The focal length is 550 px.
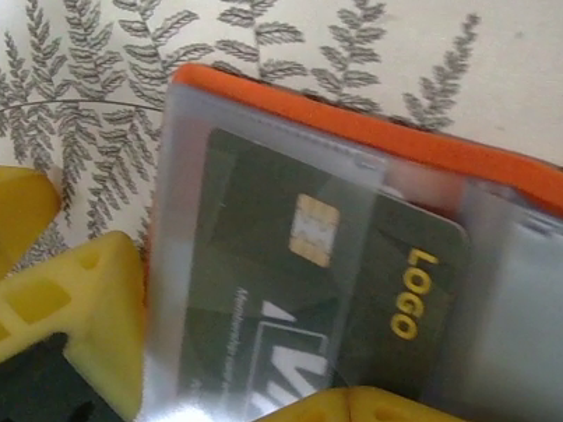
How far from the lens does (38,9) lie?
15.2 cm

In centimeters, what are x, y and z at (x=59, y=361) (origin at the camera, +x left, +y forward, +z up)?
(4.0, 10.4, -2.7)

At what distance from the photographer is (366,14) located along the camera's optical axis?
92mm

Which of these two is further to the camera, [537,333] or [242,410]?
[242,410]

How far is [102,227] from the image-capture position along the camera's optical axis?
151 millimetres

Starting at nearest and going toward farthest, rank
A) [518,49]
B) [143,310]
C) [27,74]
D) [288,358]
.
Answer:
[518,49]
[288,358]
[143,310]
[27,74]

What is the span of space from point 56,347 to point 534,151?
0.292ft

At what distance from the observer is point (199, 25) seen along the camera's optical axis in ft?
0.38

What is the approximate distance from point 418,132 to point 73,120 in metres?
0.10

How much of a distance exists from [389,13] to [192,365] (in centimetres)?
9.1

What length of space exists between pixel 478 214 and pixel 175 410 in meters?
0.10

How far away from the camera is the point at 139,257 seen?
0.14 meters

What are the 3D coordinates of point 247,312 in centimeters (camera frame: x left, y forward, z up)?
(0.7, 11.7, -2.1)

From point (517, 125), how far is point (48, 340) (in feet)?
0.30

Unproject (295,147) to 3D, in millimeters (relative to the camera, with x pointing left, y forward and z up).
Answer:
(-3, 101, 12)

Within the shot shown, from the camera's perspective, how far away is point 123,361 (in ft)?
0.40

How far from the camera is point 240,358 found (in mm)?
121

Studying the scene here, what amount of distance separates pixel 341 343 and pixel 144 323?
0.189 feet

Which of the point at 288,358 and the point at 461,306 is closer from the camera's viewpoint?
the point at 461,306

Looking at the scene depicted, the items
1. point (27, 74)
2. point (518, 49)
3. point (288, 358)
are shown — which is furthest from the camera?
point (27, 74)

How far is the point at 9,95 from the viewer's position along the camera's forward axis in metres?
0.17

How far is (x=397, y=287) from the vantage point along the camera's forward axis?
92 millimetres
